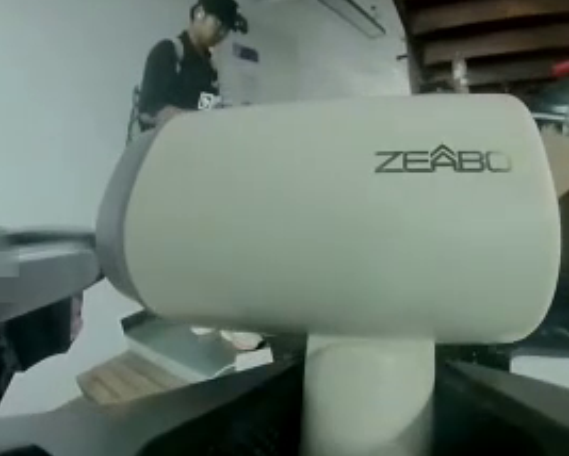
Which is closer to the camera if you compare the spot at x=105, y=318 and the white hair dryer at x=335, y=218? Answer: The white hair dryer at x=335, y=218.
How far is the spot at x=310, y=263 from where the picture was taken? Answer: 7.7 cm.
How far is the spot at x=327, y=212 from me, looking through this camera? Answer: 7.3 cm.
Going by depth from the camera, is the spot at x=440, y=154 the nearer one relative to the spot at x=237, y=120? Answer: Yep.
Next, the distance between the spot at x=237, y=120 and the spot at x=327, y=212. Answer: 4.2 cm.
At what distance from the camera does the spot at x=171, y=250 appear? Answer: 9.0 cm.
